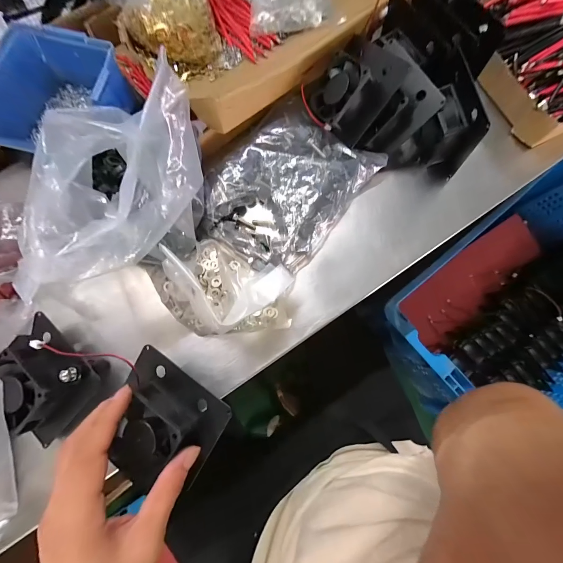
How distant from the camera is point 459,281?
687 millimetres

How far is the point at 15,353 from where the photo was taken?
0.249m

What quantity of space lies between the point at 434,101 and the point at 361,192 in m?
0.113

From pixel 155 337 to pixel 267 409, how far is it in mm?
724

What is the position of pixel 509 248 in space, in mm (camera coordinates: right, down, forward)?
(583, -84, 694)

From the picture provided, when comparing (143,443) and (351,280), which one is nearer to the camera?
(143,443)

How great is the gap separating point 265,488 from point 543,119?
75.8cm

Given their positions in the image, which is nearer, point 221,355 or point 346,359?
point 221,355

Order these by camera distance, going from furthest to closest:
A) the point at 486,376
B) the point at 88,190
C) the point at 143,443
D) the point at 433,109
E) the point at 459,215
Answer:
the point at 486,376 → the point at 459,215 → the point at 433,109 → the point at 88,190 → the point at 143,443

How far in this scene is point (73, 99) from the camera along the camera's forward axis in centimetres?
35.6

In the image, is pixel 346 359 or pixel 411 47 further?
pixel 346 359

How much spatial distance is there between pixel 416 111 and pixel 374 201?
0.332 feet

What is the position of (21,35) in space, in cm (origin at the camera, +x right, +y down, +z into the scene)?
(-28.9, -27.3, 31.5)

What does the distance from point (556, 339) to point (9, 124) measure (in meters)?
1.013

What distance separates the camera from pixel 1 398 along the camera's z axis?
23.5 cm

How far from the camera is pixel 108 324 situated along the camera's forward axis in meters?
0.303

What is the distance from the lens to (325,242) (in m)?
0.318

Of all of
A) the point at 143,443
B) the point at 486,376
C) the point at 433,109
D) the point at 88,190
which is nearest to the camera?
the point at 143,443

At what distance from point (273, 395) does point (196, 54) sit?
0.894 metres

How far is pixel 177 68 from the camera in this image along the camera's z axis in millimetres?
360

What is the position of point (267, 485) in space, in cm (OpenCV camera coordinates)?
(-3.0, 43.5, 58.0)

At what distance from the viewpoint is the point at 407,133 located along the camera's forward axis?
1.039 ft

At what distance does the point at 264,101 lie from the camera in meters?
0.304
